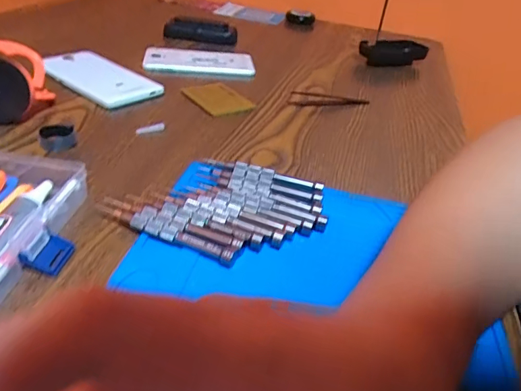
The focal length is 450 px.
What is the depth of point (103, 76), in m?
0.506
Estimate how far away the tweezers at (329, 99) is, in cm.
53.0
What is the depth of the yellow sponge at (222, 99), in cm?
50.2
